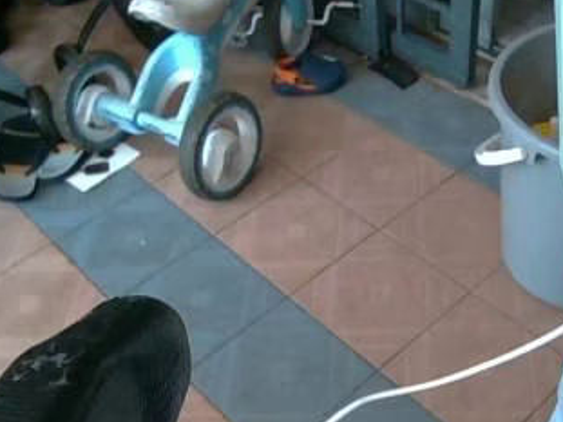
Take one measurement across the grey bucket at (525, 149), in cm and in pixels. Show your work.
Physical size ≈ 35.4 cm
Endpoints: (505, 49), (557, 305)
Size in pixels = √((557 - 505)² + (305 - 49)²) = 261 px
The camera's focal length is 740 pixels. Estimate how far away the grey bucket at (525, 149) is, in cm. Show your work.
Depth = focal length × physical size / size in pixels = 740 × 35.4 / 261 = 100.4 cm
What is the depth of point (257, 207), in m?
1.194
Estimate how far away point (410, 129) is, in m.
1.299
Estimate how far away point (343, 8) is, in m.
1.397
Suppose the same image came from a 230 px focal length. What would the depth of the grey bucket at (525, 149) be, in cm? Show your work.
Depth = focal length × physical size / size in pixels = 230 × 35.4 / 261 = 31.2 cm
